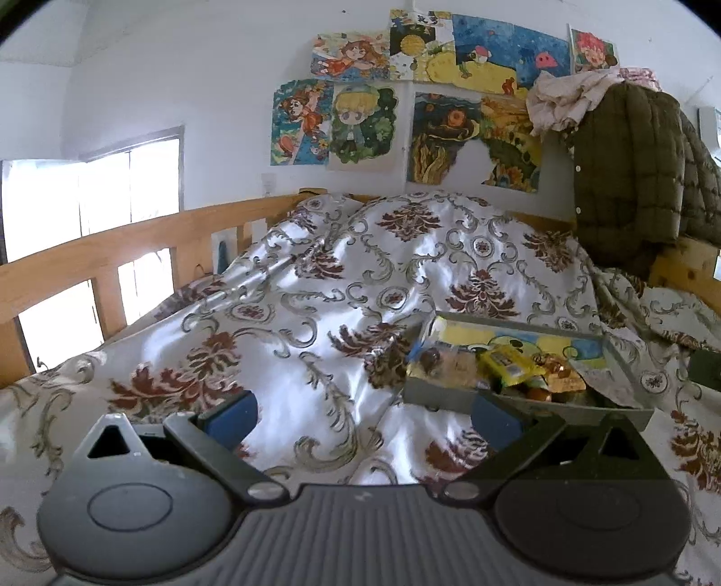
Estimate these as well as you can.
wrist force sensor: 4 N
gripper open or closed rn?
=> Open
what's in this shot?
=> A gripper faces a surface draped in floral fabric with a box of packets and other small items on it, with a wooden rail, colorful posters and a hanging dark jacket behind.
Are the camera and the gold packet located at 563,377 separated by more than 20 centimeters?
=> Yes
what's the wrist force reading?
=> 4 N
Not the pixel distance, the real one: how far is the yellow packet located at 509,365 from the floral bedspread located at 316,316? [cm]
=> 27.4 centimeters
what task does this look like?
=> Probably picking items out of or putting them into the open box, though nothing is being gripped yet.
